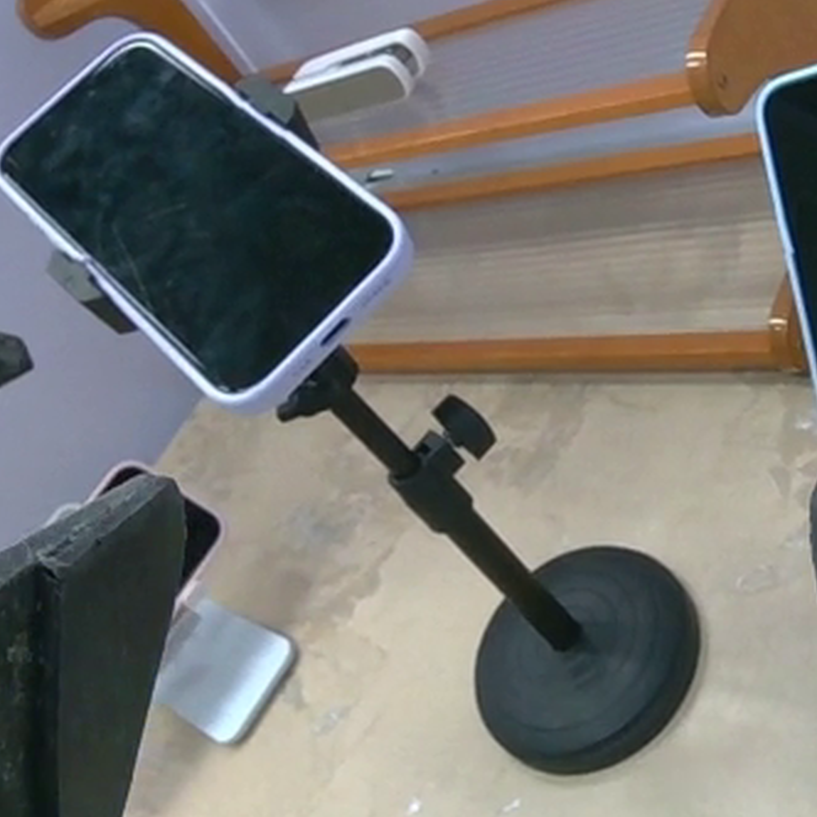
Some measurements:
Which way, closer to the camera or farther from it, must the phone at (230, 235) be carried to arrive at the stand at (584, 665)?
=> Farther
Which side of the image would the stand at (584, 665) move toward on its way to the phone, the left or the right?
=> Left
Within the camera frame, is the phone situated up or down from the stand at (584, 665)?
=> Up
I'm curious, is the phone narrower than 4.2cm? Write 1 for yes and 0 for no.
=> 0
